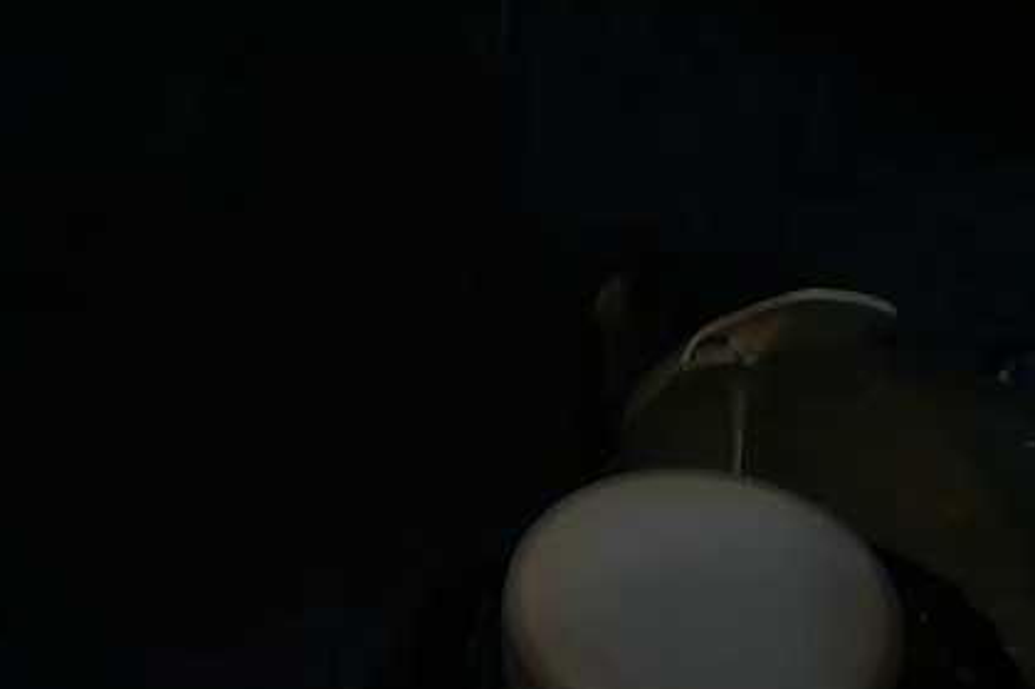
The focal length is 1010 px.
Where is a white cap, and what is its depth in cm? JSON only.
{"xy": [705, 626], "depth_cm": 8.4}
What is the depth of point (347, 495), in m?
0.546
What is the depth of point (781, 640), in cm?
8.3
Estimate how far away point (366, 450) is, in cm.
54.3
